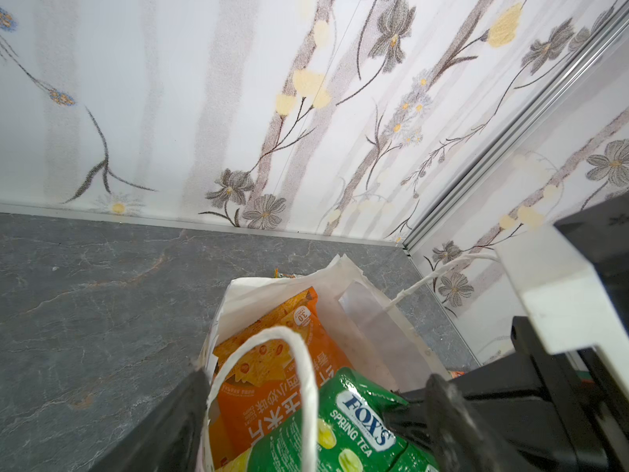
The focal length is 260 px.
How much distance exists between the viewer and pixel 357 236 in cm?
85.9

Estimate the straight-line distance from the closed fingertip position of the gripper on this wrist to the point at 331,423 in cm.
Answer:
8.1

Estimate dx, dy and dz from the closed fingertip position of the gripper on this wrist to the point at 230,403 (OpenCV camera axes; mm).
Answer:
(-77, 95, 151)

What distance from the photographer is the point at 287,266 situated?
59.8cm

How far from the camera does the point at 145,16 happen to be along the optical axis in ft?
1.088

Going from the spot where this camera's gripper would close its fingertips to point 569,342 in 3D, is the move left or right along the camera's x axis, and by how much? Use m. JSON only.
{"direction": "right", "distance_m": 0.083}

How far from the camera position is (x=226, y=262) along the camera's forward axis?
1.713ft

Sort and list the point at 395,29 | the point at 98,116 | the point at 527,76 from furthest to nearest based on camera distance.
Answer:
the point at 527,76 > the point at 395,29 > the point at 98,116

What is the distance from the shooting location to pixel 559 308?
82mm

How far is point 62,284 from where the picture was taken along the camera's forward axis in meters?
0.363

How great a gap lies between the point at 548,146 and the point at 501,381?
31.99 inches

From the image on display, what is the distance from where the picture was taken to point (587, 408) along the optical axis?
0.118 m

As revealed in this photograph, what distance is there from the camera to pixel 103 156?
423mm

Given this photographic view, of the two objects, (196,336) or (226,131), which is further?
(226,131)

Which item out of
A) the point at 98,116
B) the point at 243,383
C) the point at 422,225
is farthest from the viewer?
the point at 422,225

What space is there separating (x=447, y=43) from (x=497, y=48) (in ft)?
0.489

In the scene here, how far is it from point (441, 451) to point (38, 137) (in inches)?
21.92

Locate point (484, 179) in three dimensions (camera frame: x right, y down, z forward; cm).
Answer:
(52.4, -16.4, 80.7)

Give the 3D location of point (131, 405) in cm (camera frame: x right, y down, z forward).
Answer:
(-22.0, 19.0, 31.9)

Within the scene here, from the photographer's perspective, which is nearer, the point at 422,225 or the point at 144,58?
the point at 144,58

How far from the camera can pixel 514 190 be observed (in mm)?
745

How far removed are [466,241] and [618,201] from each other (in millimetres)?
850

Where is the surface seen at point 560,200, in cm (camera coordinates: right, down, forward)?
(63.0, -8.6, 66.7)

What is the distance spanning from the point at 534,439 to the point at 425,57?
23.45 inches

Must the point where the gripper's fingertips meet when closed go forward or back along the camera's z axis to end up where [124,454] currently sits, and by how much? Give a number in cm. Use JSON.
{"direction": "back", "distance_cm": 3.5}

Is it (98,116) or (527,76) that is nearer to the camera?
(98,116)

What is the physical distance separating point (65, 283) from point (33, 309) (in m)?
0.043
